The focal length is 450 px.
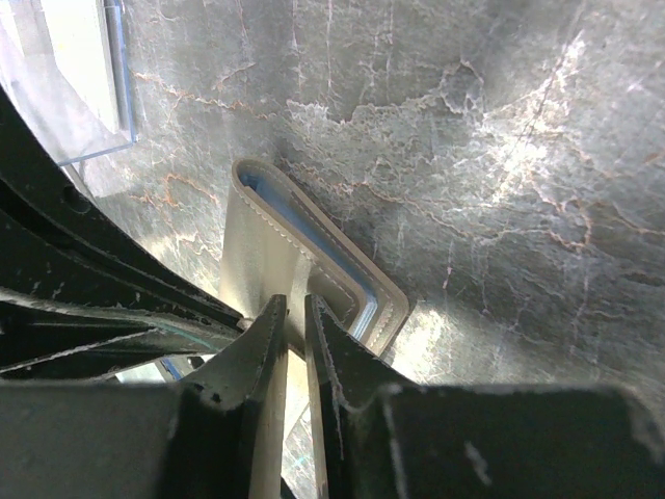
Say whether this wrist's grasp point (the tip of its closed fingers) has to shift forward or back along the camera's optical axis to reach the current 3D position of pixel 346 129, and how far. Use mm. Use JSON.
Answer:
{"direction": "back", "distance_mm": 19}

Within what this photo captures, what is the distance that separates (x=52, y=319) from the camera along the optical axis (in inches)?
5.35

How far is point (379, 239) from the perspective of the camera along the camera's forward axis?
13.7cm

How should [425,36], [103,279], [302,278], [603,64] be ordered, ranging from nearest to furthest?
[603,64], [425,36], [103,279], [302,278]

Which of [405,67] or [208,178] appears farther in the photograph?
[208,178]

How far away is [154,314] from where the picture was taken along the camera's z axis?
0.136 meters

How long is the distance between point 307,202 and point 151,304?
0.196ft

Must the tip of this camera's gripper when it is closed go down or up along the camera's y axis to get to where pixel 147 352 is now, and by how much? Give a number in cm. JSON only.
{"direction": "down", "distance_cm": 2.1}

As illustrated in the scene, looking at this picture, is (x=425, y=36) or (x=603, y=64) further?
(x=425, y=36)

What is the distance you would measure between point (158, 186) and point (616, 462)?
28.3cm

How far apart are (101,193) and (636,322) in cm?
43.7

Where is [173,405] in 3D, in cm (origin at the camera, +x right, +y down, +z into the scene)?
(-1.2, 1.1, 3.2)

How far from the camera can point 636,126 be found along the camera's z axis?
7.8cm

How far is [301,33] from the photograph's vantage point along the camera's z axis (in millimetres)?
130

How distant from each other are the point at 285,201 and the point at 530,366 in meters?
0.089

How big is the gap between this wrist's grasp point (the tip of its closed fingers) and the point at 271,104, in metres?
0.068

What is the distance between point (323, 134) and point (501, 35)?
2.41 inches

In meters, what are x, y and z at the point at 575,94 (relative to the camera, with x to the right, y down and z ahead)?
(0.043, -0.028, 0.083)

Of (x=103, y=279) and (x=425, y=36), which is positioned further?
(x=103, y=279)

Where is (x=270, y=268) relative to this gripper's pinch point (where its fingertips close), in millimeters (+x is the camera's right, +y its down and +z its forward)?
(-11, -11, 15)

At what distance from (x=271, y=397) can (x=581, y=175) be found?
70mm

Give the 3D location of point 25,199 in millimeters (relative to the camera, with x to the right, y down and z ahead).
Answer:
(-78, -13, 108)

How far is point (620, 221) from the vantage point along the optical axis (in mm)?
85

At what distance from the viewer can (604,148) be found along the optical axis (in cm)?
8.3

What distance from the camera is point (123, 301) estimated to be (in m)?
0.128

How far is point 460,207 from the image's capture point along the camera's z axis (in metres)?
0.110

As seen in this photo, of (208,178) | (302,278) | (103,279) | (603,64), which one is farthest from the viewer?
(208,178)
